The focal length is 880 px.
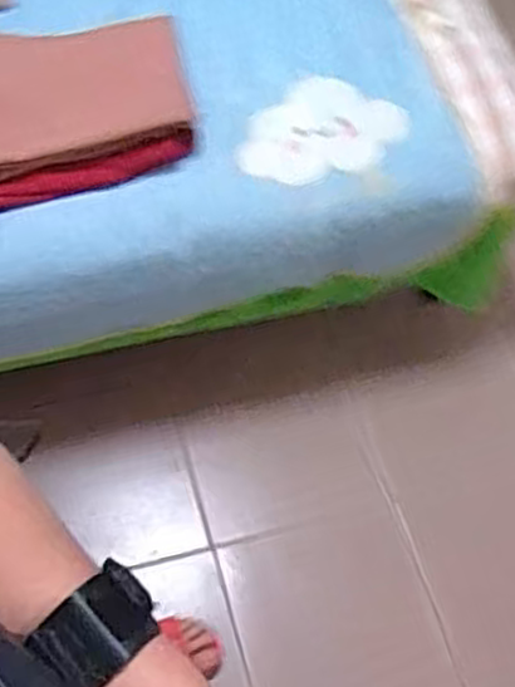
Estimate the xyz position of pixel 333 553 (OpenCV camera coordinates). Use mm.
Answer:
(113, 319, 1381)

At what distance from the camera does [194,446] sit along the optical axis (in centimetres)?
142.5

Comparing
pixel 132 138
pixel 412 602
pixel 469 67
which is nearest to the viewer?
pixel 132 138

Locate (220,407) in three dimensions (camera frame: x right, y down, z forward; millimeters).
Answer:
(-62, 104, 1452)

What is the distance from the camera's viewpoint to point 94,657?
0.35 meters

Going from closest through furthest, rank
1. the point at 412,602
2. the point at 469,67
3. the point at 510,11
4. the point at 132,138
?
1. the point at 132,138
2. the point at 469,67
3. the point at 412,602
4. the point at 510,11

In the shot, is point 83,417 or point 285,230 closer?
point 285,230

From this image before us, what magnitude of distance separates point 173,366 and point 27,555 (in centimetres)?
108.5

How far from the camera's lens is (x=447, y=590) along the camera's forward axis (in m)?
1.47

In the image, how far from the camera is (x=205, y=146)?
1.09 meters

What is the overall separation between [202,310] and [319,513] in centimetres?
40.9

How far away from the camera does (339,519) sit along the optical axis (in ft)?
4.58

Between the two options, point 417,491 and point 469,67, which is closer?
point 469,67

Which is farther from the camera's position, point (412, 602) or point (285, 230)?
point (412, 602)

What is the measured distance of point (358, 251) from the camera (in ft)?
3.88

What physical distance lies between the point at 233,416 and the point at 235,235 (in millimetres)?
457

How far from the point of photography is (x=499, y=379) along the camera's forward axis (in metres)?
1.50

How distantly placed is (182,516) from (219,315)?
35.3cm

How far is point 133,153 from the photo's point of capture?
103.3 centimetres

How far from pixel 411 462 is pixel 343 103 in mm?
617

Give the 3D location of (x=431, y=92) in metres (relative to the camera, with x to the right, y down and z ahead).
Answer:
(0.221, -0.322, 1.149)

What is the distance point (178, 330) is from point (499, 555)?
25.94 inches

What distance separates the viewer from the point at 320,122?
3.673ft
